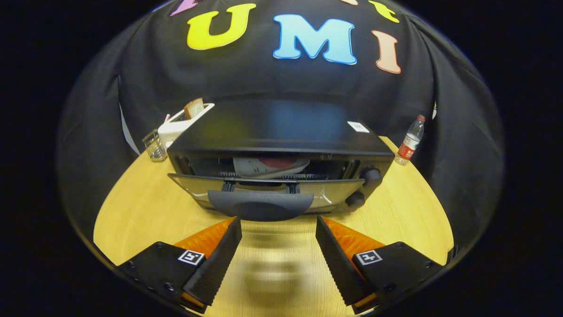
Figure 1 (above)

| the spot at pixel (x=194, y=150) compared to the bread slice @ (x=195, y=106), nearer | the spot at pixel (x=194, y=150) |
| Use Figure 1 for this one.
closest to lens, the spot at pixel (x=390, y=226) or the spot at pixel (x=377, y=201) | the spot at pixel (x=390, y=226) |
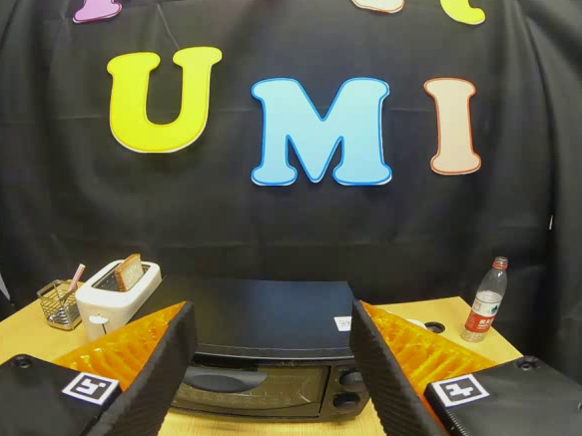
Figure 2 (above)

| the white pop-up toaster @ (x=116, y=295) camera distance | 477 mm |
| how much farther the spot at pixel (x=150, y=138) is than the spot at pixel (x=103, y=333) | 254 mm |
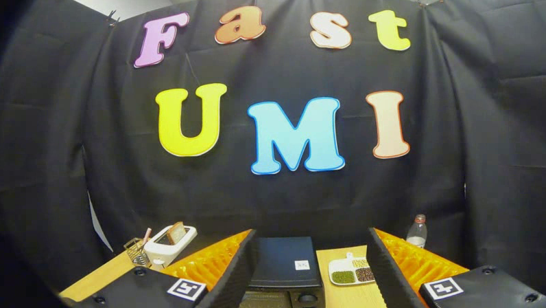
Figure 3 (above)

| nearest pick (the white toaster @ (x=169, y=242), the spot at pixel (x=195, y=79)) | the white toaster @ (x=169, y=242) |
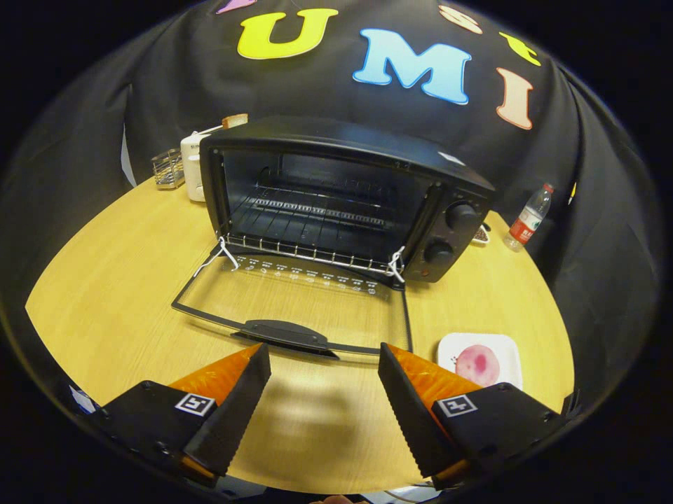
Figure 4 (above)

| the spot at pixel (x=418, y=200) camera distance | 243 mm |
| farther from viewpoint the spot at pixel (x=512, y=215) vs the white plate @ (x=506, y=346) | the spot at pixel (x=512, y=215) |
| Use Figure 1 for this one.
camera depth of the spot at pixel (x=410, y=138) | 384 mm |
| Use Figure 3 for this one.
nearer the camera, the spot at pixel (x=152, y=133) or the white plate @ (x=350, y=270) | the white plate @ (x=350, y=270) |
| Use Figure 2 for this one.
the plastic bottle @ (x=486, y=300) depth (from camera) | 543 mm |
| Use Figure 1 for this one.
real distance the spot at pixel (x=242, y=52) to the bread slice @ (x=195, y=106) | 362 mm |
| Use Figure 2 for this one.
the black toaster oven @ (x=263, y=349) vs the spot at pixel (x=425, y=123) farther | the spot at pixel (x=425, y=123) |
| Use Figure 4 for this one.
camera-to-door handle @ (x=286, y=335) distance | 195 mm |
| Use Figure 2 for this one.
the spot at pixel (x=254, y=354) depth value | 339 mm |
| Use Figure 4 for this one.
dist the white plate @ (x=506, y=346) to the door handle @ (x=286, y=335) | 308 mm |
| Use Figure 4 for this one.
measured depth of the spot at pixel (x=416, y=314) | 277 mm |
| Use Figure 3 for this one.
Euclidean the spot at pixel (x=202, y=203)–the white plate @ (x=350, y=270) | 619 mm |
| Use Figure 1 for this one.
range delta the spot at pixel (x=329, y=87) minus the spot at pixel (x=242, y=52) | 113 mm |
